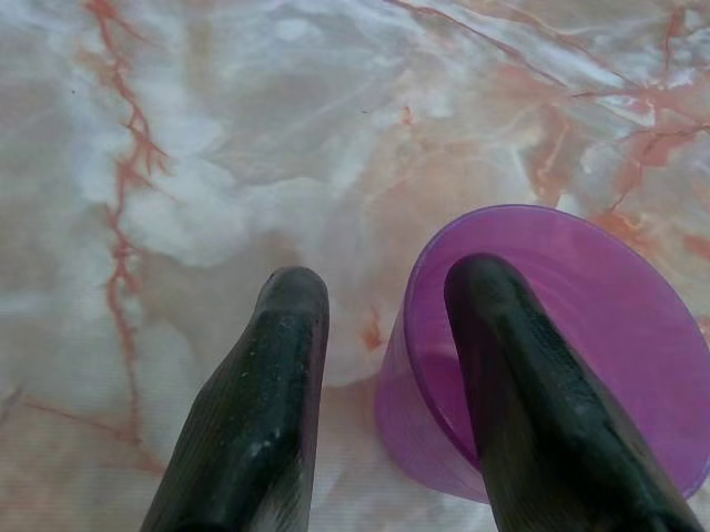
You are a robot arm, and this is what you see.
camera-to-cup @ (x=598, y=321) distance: 0.12 m
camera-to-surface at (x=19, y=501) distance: 0.14 m
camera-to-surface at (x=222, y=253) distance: 0.19 m
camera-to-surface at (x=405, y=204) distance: 0.22 m
